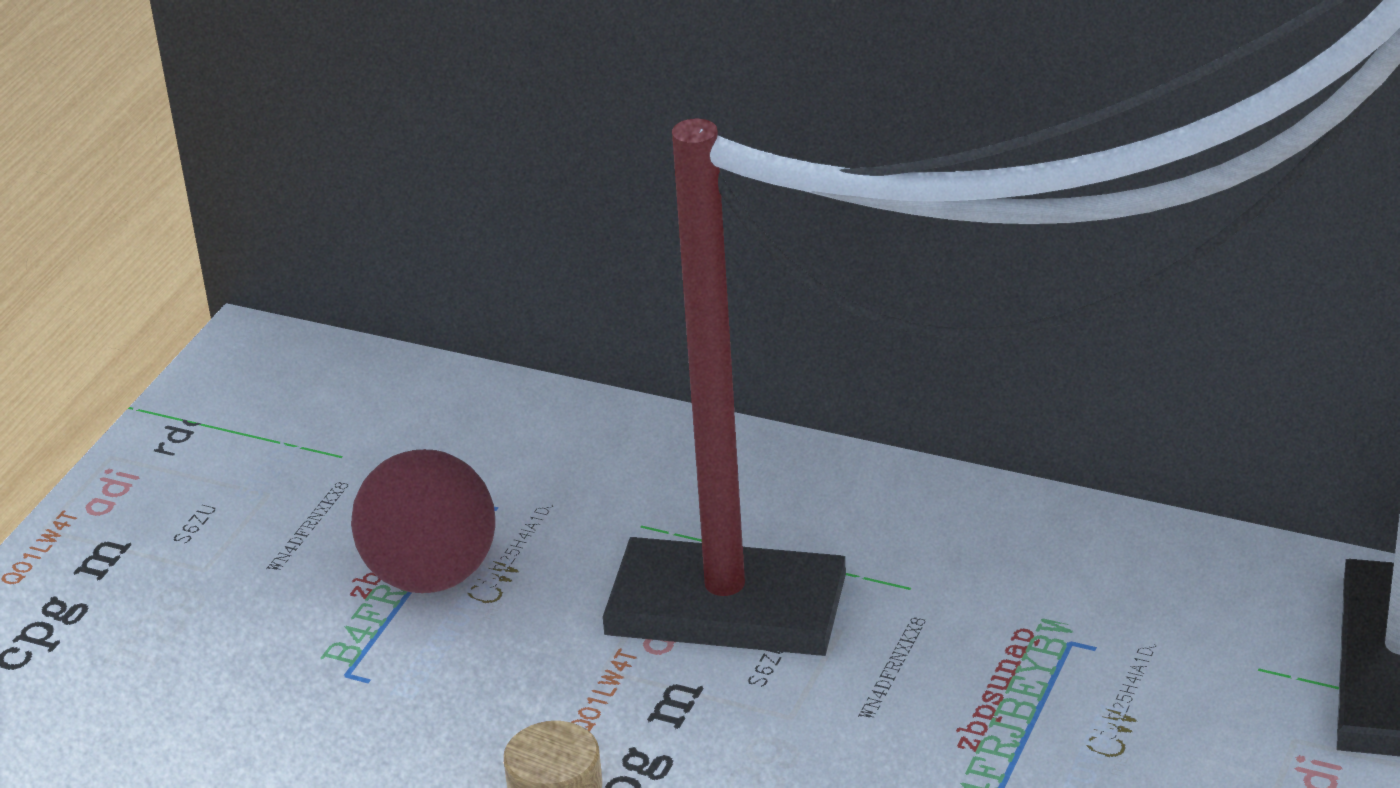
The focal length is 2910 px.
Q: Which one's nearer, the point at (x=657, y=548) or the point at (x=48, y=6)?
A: point at (x=657, y=548)
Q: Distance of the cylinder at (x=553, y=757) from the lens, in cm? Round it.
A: 124
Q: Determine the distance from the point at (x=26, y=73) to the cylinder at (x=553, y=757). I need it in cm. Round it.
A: 244
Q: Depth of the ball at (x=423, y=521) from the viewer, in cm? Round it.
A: 132
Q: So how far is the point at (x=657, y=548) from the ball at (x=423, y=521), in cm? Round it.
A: 11
